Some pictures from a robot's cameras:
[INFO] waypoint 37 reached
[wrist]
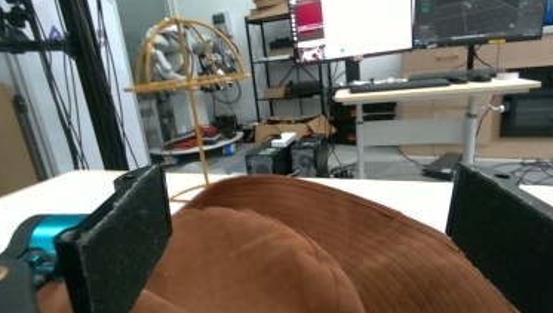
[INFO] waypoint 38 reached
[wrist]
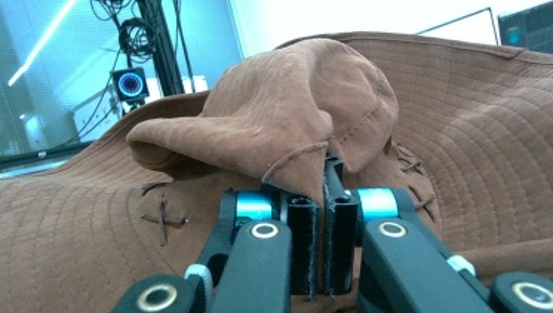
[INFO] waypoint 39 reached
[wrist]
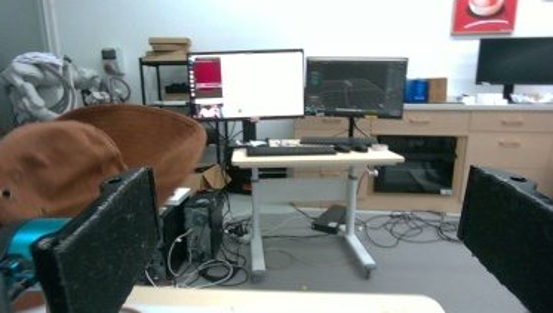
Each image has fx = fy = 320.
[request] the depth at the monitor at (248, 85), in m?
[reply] 1.73 m.
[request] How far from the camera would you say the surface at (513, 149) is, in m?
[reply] 2.30 m.
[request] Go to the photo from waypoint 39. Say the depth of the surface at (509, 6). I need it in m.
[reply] 2.64 m.
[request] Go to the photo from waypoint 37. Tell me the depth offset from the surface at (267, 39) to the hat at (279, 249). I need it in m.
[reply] -3.26 m.
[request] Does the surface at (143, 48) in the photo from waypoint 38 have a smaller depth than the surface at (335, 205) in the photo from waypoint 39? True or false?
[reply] True.
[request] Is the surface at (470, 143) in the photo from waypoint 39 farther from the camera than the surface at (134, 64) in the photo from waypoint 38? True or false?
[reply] True.
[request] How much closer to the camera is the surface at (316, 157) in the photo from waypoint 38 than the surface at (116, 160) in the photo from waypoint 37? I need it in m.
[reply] 1.39 m.
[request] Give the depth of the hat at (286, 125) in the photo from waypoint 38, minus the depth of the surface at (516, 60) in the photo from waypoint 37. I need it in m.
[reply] -1.93 m.
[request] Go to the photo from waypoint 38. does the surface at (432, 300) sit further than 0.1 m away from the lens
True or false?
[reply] False.
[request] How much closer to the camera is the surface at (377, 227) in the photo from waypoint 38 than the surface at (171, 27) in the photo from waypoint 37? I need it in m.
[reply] 2.90 m.
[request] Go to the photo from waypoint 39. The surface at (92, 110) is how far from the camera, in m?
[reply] 0.41 m.
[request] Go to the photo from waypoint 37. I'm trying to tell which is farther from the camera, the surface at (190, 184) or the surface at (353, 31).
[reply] The surface at (353, 31).
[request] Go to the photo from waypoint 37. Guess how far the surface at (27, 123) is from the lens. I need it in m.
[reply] 1.80 m.
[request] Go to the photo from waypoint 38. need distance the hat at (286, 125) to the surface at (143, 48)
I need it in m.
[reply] 1.51 m.
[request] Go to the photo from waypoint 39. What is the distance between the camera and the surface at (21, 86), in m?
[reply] 2.39 m.
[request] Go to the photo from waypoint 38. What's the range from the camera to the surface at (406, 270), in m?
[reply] 0.06 m.
